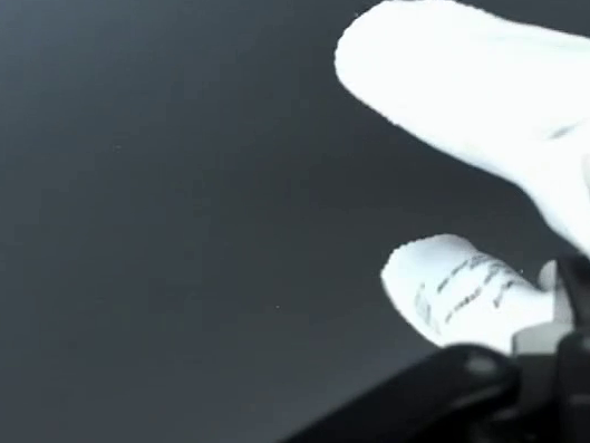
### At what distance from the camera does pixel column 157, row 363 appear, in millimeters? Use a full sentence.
The camera is separated from pixel column 157, row 363 by 588 mm.

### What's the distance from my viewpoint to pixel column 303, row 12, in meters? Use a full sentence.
The z-distance from the camera to pixel column 303, row 12 is 0.472 m.

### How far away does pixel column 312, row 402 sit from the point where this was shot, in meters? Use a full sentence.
Looking through the camera, pixel column 312, row 402 is about 0.608 m away.

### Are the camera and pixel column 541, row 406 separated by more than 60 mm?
Yes

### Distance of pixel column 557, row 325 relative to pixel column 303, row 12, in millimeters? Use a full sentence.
The straight-line distance between pixel column 303, row 12 and pixel column 557, row 325 is 356 mm.

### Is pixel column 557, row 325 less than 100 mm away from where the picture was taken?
No

